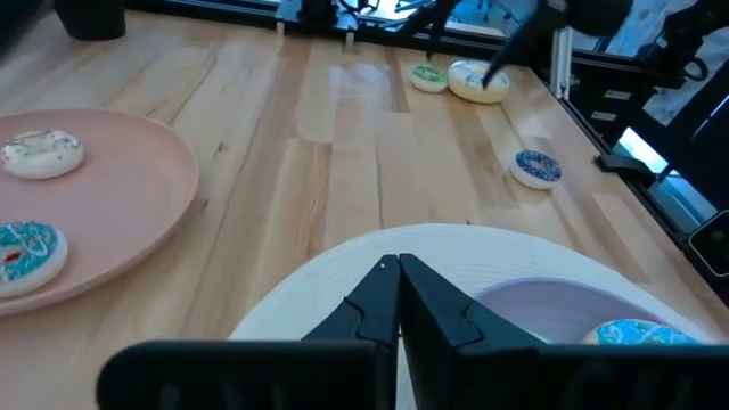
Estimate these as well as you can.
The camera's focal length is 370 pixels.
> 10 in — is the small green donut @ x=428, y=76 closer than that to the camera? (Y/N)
N
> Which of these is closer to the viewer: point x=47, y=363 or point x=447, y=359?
Point x=447, y=359
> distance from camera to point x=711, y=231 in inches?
Around 12.2 in
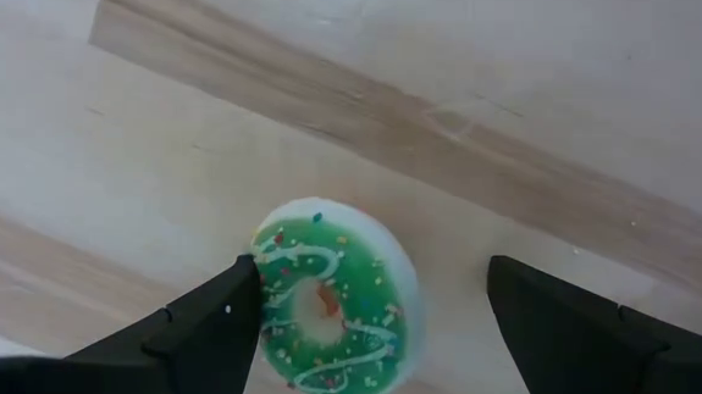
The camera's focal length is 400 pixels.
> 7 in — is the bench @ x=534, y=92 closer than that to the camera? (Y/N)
Y
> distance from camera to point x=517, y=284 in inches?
Around 3.6 in
